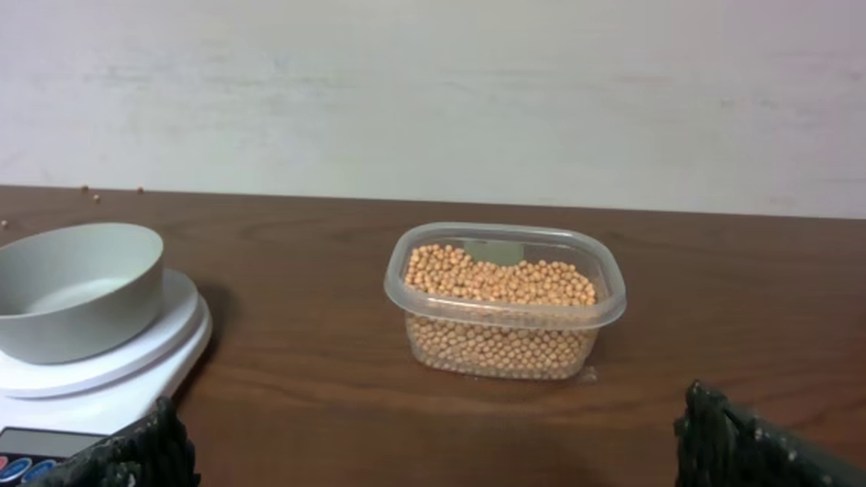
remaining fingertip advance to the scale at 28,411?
15.5 cm

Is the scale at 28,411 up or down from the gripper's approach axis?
down

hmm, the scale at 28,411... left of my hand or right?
left

